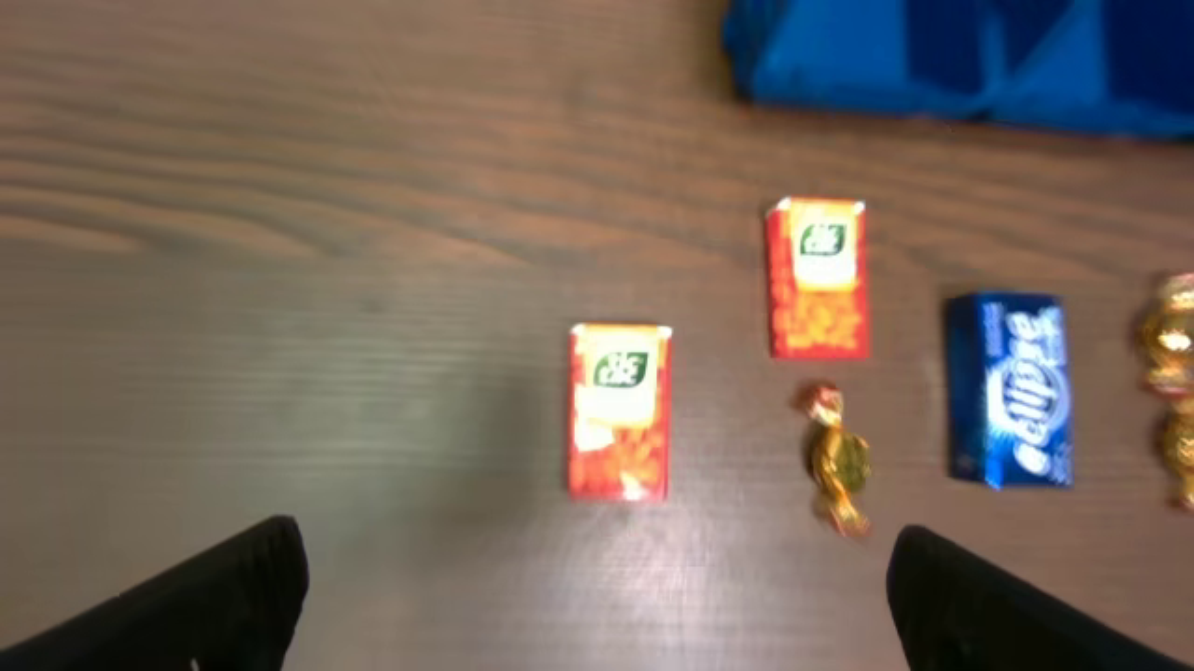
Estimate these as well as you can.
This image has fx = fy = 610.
Horizontally in the image, is the orange box located at (620, 410) on the left or the right of the gold twist?
left
Compared with 9 centimetres, is the orange box located at (620, 410) narrower? (Y/N)
Y
